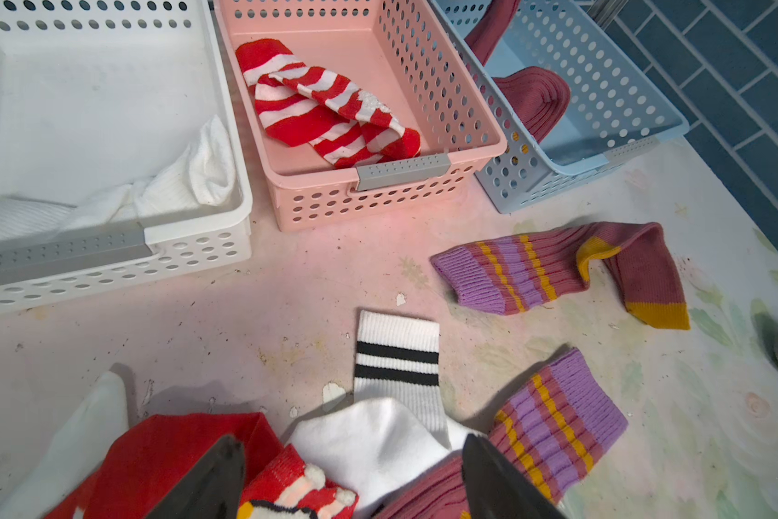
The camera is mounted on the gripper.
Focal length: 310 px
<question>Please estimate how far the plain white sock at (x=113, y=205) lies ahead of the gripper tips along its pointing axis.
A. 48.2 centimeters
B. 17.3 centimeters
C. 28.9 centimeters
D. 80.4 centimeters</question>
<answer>B.</answer>
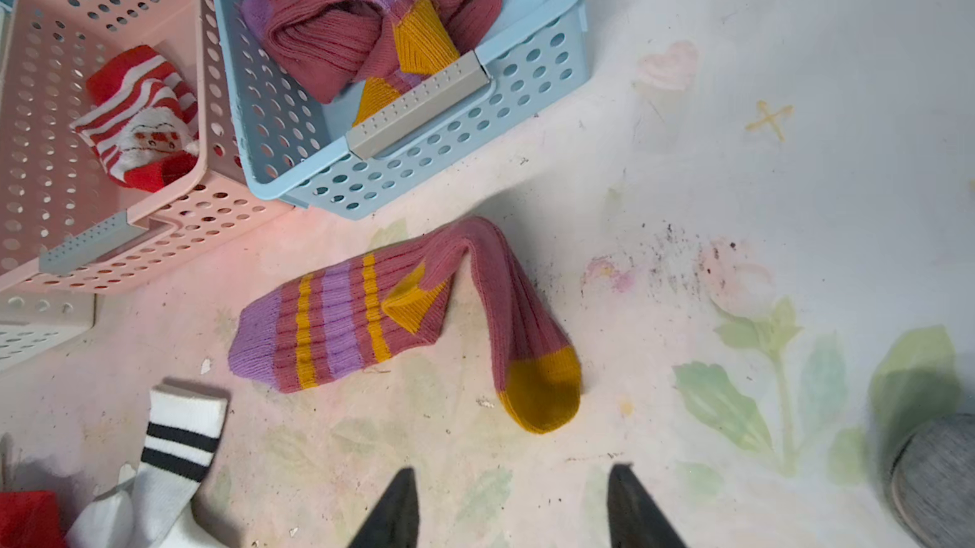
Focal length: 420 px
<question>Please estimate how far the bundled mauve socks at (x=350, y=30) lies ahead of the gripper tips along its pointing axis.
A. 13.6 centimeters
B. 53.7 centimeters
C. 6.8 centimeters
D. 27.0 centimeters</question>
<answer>D.</answer>
